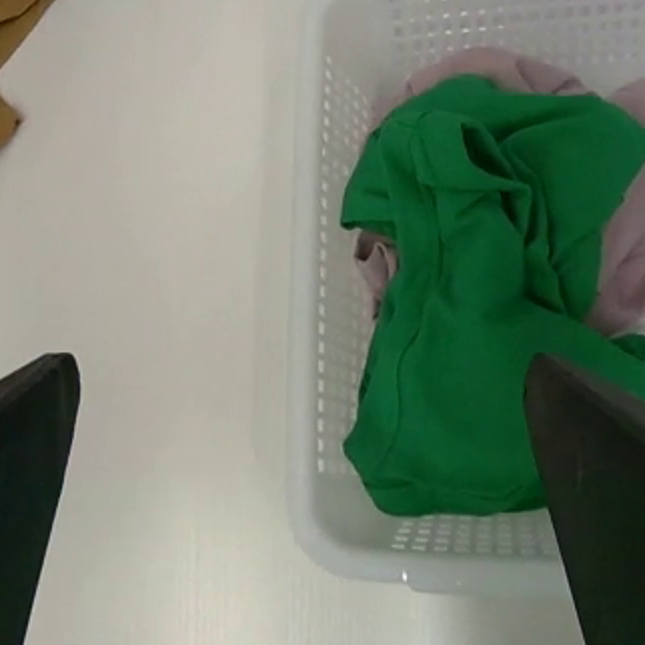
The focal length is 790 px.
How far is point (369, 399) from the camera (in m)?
0.43
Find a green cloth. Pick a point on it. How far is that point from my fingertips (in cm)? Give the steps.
Where the fingertips would meet: at (299, 367), depth ≈ 14.9 cm
Green cloth: at (493, 187), depth ≈ 40.5 cm
Forward = object depth - fingertip depth = 40.5 - 14.9 = 25.6 cm
Right of the fingertips ≈ 9.7 cm
Down from the fingertips ≈ -6.0 cm
Total distance = √(forward² + right² + down²) = √(25.6² + 9.7² + (-6.0)²) = 28.0 cm
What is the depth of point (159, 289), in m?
0.56
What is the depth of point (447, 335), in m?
0.40
